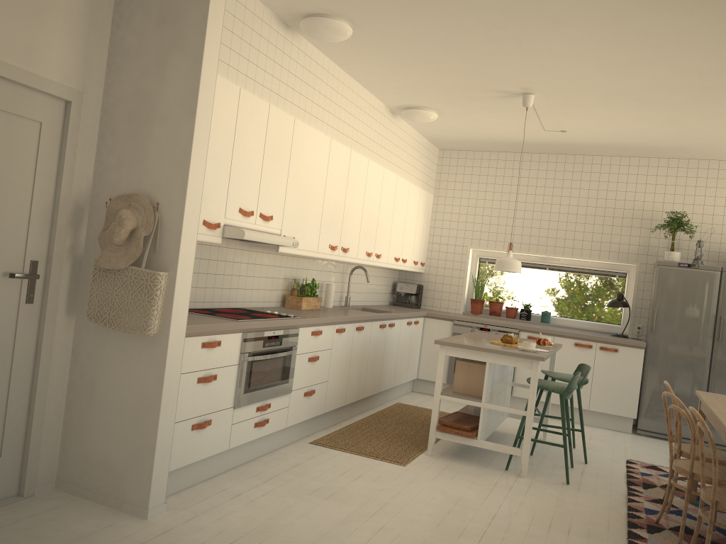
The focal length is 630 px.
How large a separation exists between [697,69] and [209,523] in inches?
160

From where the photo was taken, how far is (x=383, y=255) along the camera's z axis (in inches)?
249

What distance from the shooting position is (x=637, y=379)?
20.5 feet

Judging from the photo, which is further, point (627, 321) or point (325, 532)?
point (627, 321)

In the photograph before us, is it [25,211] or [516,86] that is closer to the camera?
[25,211]

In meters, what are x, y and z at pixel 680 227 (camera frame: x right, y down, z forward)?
(3.19, -0.40, 6.30)

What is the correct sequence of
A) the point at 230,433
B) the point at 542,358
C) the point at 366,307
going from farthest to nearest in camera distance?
the point at 366,307
the point at 542,358
the point at 230,433

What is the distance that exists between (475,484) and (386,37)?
305 cm

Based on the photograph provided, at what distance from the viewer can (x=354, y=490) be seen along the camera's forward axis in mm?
3756

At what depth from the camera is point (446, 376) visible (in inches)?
275

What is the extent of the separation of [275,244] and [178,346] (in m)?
1.23

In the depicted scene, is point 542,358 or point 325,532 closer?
point 325,532

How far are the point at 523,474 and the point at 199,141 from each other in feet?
10.3

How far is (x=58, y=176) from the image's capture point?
310 cm

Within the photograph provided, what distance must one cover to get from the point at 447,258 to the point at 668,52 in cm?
398

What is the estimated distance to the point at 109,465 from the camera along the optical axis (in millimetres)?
3129

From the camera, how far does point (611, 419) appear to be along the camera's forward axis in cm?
637

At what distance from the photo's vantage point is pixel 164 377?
119 inches

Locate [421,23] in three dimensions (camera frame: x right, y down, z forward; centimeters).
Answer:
(37, -153, 394)

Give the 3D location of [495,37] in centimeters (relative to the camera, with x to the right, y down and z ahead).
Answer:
(85, -148, 404)

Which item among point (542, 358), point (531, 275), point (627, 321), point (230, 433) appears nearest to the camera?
point (230, 433)

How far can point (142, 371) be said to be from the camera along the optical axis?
3078 millimetres

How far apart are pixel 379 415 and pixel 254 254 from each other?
2019 mm
